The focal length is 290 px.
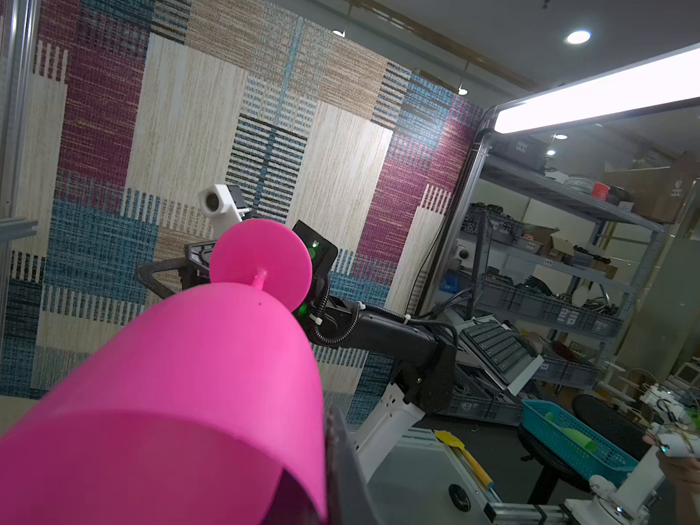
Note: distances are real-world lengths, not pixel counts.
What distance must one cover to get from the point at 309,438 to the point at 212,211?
12.97 inches

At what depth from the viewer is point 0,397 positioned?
1.909 ft

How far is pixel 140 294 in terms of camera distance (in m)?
0.67

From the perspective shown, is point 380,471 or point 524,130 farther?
point 380,471

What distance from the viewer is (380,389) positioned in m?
0.94

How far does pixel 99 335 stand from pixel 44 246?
22.4cm

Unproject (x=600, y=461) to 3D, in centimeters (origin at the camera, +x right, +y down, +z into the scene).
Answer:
(92.4, 69.3, 122.6)

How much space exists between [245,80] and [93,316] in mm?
626

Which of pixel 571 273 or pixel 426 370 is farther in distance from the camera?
pixel 571 273

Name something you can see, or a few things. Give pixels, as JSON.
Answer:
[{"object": "bowl", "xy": [190, 386]}]

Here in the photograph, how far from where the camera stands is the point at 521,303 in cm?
252.9

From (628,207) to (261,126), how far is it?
3224 mm

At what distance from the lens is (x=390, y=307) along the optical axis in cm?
87.5

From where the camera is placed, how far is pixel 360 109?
70.2 cm

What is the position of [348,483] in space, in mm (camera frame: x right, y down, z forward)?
(-1, 46, 67)

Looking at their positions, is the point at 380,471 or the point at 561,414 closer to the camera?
the point at 380,471

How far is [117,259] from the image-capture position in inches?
24.90

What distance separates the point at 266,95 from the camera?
633 millimetres
